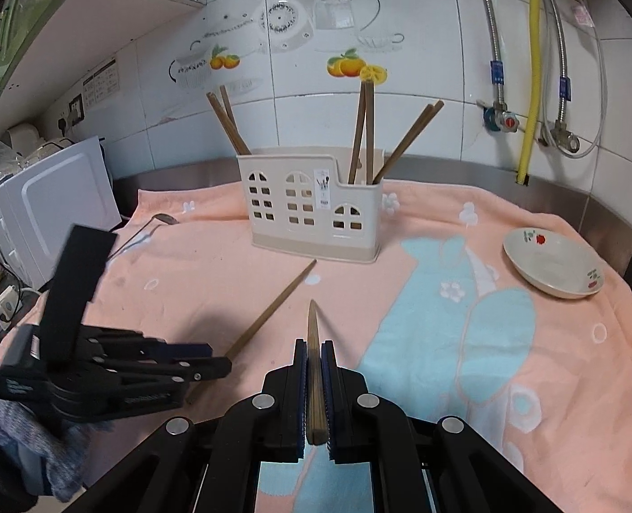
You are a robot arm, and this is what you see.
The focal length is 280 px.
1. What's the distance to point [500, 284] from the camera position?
30.8 cm
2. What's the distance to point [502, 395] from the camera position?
17.4 cm
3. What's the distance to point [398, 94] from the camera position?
39.0 cm
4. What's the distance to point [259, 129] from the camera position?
47.6 cm
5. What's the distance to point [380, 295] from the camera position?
30.6 cm
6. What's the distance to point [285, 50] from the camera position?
38.4 cm
